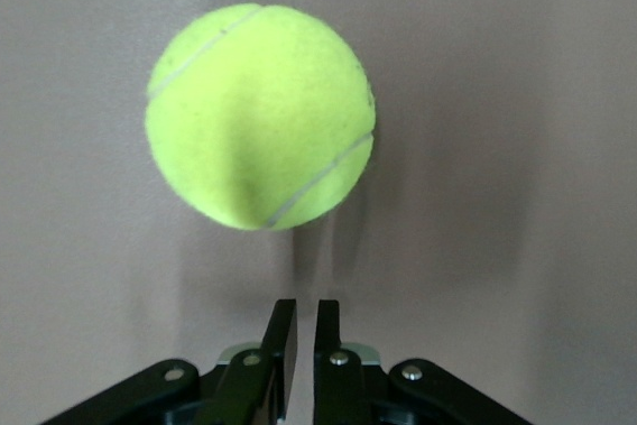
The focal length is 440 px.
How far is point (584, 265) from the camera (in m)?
0.17
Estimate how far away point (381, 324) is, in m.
0.17
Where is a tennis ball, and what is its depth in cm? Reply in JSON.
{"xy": [261, 110], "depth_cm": 11.0}
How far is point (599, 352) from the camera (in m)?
0.18
